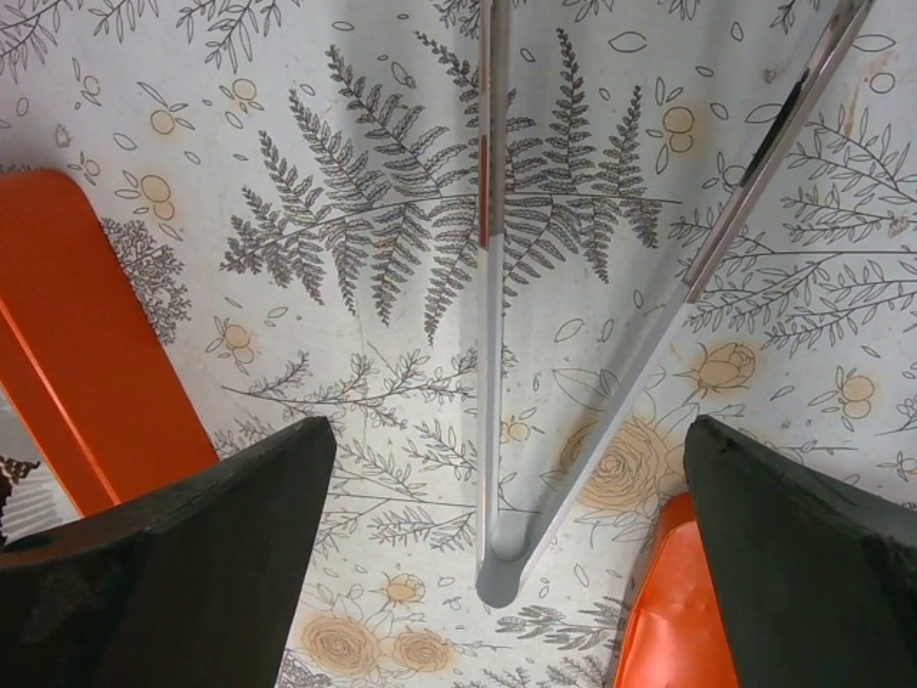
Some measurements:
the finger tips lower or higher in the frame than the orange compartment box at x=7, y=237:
lower
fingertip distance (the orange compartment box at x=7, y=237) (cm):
17.4
